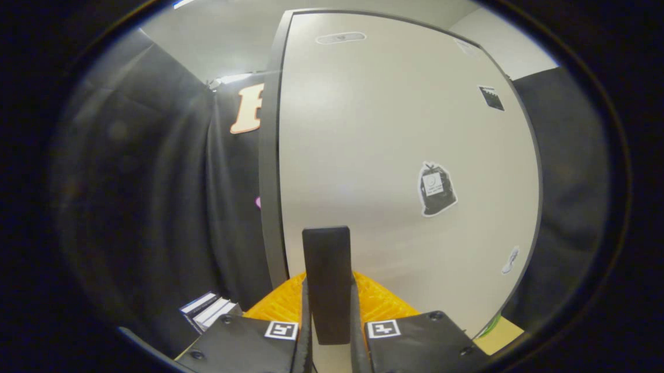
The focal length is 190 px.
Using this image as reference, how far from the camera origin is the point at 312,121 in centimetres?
15.5

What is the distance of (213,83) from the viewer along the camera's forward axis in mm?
726

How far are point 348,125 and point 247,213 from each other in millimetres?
594

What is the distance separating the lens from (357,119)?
0.15 m

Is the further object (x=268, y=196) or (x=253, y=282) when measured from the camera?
(x=253, y=282)

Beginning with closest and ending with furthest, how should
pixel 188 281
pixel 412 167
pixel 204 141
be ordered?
pixel 412 167 < pixel 188 281 < pixel 204 141

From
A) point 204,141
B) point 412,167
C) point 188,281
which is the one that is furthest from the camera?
point 204,141

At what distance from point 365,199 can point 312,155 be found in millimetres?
60

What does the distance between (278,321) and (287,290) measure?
3.5 cm

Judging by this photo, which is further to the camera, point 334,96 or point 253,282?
point 253,282

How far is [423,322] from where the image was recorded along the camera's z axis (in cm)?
5.1

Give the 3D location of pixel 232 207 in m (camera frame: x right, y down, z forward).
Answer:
(-0.368, 0.087, 0.631)

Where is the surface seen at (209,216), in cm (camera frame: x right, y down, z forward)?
(-49.0, 12.9, 63.8)

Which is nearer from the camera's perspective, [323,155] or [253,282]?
[323,155]

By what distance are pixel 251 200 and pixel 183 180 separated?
317 millimetres

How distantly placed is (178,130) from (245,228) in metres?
0.55

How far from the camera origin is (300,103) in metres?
0.15

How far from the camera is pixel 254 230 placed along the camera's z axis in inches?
24.50

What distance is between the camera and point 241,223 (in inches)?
24.70

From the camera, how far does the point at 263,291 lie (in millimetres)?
607

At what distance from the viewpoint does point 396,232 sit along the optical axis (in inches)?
6.05

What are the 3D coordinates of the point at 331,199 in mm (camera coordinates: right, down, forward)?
(0, 12, 154)

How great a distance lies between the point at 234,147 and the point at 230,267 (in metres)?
0.55
